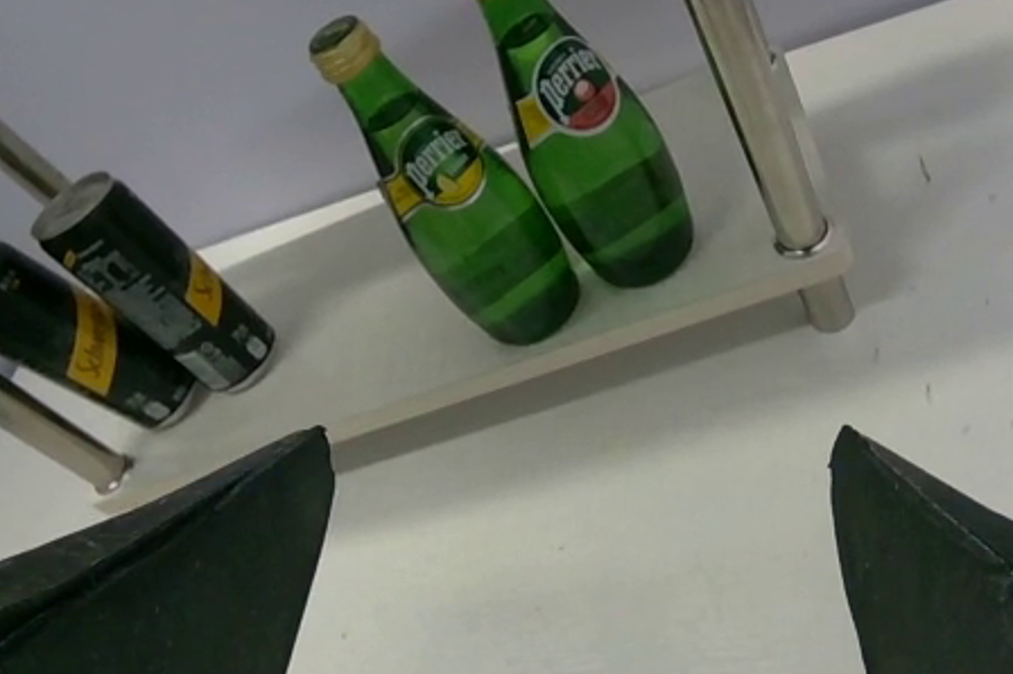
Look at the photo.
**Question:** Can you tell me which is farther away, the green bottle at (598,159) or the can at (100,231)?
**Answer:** It would be the can.

